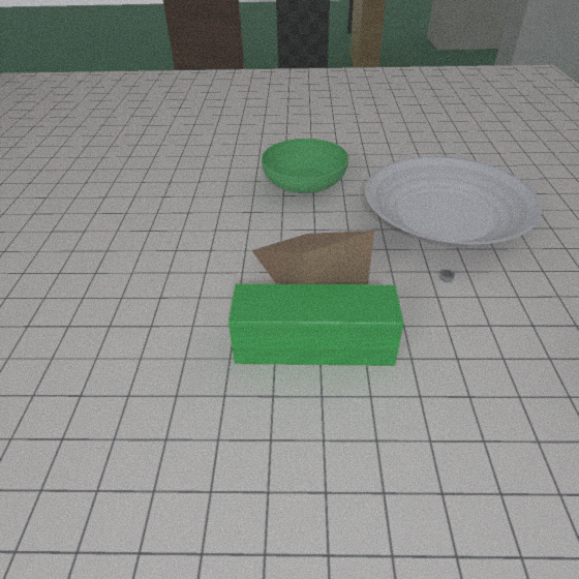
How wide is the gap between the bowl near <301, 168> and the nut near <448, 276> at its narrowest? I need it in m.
0.14 meters.
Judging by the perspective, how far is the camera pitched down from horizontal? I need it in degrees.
42 degrees.
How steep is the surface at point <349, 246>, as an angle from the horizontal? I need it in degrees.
90 degrees.
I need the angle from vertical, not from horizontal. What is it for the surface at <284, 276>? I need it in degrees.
0 degrees.
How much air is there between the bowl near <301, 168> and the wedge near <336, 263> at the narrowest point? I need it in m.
0.05 meters.
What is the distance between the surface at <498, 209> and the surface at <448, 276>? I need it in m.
0.11 meters.
